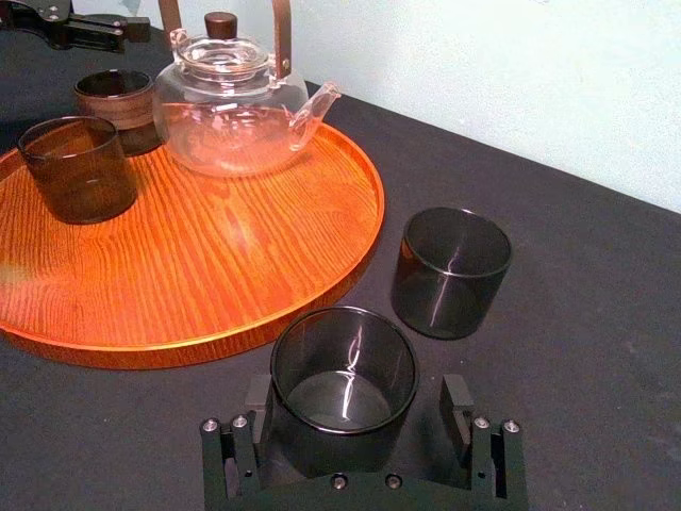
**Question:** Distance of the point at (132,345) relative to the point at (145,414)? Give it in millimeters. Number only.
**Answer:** 46

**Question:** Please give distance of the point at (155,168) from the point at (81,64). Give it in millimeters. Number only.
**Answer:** 325

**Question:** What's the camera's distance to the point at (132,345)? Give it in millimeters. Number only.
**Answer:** 249

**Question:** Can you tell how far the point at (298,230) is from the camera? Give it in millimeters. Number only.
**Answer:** 338

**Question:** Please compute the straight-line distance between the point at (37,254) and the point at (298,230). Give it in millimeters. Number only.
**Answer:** 189

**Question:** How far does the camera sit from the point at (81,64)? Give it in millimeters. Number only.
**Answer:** 577

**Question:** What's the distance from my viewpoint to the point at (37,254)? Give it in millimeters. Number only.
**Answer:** 298

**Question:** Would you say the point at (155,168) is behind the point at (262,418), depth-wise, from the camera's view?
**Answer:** yes

